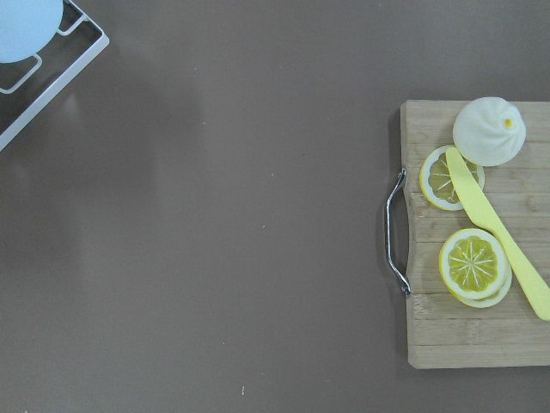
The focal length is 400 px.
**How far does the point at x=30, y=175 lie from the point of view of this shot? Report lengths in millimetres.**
358 millimetres

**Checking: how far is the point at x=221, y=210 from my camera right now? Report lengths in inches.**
14.2 inches

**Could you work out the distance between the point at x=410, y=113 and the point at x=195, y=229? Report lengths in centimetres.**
22.1 centimetres

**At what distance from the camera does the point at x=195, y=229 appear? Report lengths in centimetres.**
35.9 centimetres

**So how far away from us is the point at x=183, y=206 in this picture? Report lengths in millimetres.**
361 millimetres

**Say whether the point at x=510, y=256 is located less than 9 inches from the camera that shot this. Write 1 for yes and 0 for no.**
0

